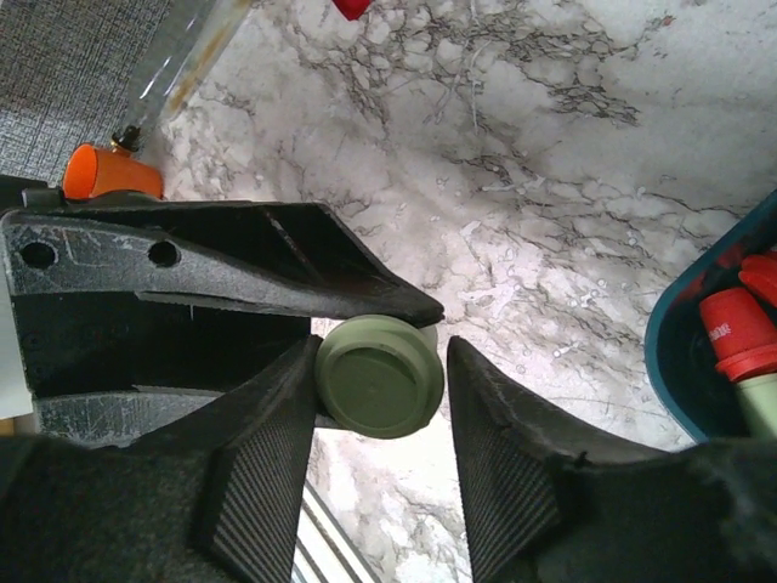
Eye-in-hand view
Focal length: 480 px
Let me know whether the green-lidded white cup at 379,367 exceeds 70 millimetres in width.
no
